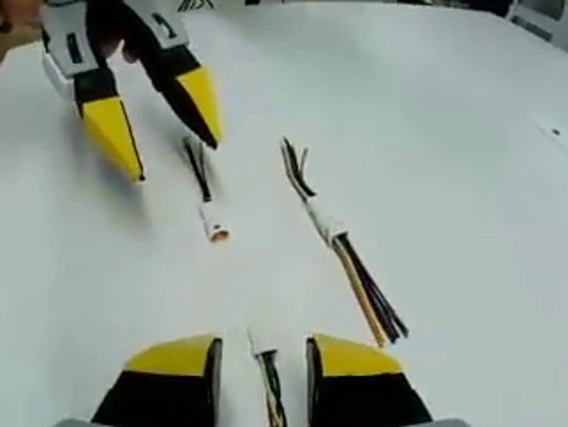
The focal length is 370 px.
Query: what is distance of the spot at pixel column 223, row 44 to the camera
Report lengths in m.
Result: Depth: 0.428 meters.
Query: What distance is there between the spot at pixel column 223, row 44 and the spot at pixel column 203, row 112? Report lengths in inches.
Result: I'd say 10.7 inches.
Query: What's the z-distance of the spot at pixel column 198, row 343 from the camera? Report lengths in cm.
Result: It's 11.2 centimeters away.
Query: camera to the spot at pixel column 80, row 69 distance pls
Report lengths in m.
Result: Estimated at 0.176 meters.
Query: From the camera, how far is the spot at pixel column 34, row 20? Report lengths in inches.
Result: Maybe 7.6 inches.
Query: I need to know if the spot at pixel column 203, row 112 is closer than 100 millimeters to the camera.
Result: no
